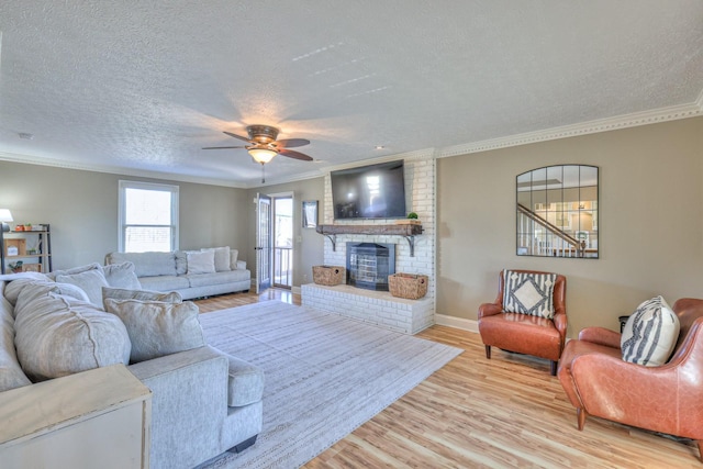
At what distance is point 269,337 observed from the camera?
3893 millimetres

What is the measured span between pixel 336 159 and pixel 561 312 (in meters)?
3.65

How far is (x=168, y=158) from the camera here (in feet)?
16.7

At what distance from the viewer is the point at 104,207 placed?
19.2 ft

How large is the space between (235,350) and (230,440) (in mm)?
1794

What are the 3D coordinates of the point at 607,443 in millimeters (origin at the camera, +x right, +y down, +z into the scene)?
(1661, 1351, 2047)

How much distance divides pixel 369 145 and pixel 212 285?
413cm

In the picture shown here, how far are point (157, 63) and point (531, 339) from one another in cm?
382

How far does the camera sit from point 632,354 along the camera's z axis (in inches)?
81.0

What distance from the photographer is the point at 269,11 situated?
5.49 ft

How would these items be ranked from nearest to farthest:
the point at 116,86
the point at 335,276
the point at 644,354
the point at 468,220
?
the point at 644,354, the point at 116,86, the point at 468,220, the point at 335,276

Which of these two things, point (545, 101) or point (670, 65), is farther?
point (545, 101)

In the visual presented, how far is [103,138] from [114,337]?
12.4ft

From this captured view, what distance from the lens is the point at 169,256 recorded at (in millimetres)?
6074

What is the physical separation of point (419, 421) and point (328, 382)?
0.86 meters

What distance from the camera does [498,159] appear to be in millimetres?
4020

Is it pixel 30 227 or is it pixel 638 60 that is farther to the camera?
pixel 30 227

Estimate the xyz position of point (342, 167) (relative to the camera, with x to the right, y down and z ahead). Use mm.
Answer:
(-163, -1167, 5504)

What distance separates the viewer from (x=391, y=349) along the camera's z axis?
3.56 m

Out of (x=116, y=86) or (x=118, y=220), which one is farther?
(x=118, y=220)

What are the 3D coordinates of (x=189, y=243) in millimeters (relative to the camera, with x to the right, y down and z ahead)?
(-3584, 194, 6992)

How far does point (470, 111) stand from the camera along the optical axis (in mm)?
3053

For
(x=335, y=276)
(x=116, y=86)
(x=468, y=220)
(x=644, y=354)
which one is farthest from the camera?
(x=335, y=276)
